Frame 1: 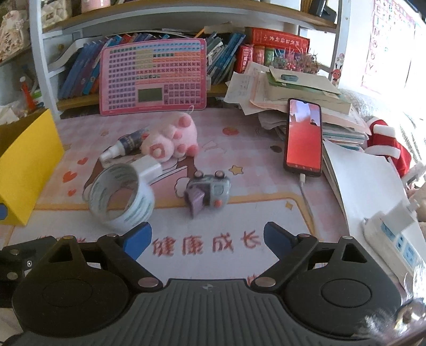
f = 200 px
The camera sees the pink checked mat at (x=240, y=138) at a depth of 42.6 cm.
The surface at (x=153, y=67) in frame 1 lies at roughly 48.1 cm from the camera.
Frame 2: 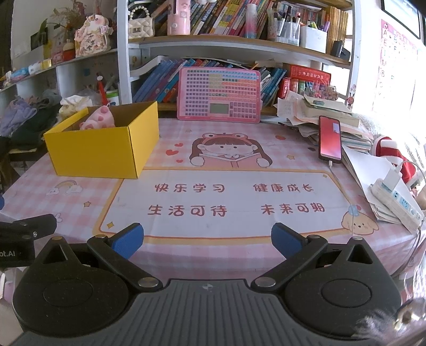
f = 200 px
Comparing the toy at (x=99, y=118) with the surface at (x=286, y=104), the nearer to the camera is the toy at (x=99, y=118).
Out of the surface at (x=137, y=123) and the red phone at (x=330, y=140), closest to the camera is the surface at (x=137, y=123).
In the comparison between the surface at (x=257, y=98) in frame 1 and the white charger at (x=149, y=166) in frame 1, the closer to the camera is the white charger at (x=149, y=166) in frame 1.
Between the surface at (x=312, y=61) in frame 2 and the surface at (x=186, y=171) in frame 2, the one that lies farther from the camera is the surface at (x=312, y=61) in frame 2.
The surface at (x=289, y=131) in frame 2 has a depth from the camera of 68.1 cm.
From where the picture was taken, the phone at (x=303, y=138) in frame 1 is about 33.8 cm away.
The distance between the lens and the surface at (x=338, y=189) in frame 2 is 39.1 cm.
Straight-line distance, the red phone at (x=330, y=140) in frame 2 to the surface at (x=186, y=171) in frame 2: 42.4 cm.
